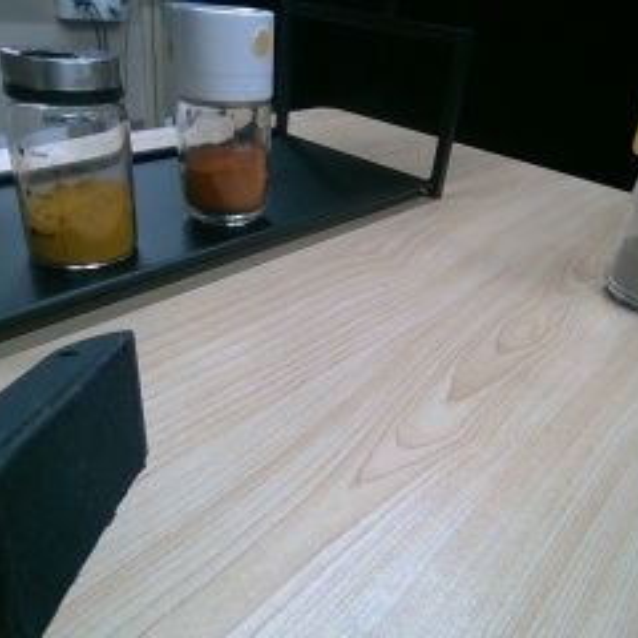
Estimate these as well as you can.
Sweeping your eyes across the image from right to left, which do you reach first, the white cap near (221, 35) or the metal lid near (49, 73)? The white cap.
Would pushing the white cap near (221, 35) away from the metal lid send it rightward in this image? Yes.
